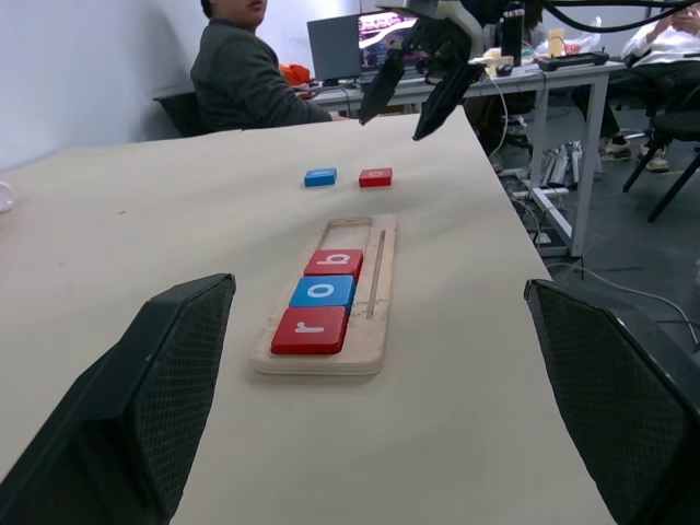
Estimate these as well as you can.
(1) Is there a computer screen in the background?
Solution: Yes, there is.
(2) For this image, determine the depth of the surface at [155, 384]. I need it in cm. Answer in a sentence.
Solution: The distance between the lens and the surface at [155, 384] is 6.2 cm.
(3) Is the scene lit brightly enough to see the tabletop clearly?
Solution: Yes, the light is even and bright enough to show the tabletop clearly.
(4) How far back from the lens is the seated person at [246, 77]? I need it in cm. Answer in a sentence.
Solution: In this image, the depth of the seated person at [246, 77] is roughly 96.4 cm.
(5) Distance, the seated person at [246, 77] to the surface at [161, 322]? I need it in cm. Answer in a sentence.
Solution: The Euclidean distance from the seated person at [246, 77] to the surface at [161, 322] measures 101.6 cm.
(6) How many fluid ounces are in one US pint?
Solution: 16 fluid ounces.
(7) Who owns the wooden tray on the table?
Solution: The photo can't tell us that.
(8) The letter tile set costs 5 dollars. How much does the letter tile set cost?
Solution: The letter tile set costs 5 dollars.
